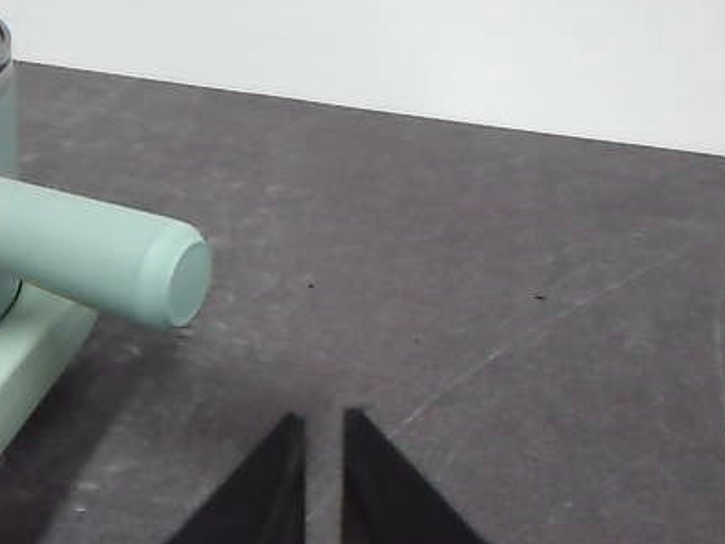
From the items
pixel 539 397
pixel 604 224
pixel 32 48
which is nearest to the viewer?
pixel 539 397

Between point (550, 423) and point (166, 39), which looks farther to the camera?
point (166, 39)

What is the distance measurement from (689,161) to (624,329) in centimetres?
30.7

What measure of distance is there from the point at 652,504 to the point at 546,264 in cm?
19.3

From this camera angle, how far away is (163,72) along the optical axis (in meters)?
0.736

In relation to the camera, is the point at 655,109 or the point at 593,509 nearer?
the point at 593,509

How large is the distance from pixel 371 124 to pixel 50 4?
306mm

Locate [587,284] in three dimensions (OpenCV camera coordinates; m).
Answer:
(0.129, 0.007, 0.488)

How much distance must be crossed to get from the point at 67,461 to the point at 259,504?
246 mm

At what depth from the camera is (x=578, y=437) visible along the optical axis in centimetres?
36.5

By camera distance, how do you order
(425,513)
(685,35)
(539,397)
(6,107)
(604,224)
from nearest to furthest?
1. (425,513)
2. (6,107)
3. (539,397)
4. (604,224)
5. (685,35)

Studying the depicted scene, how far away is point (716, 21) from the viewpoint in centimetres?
67.5

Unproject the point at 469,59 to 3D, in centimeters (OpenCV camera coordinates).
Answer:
(9.1, -18.0, 70.6)

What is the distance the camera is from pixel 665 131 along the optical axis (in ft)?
2.355

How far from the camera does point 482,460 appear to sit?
345 millimetres

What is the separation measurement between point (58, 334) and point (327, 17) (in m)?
0.474

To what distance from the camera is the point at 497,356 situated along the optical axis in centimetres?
41.2

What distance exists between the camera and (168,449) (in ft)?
1.071

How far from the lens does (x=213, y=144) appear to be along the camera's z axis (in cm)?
61.1

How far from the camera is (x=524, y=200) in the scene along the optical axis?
59.0 cm

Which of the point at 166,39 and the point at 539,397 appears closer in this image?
the point at 539,397

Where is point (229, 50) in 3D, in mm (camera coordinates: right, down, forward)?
(-117, -195, 722)

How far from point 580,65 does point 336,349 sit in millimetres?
414
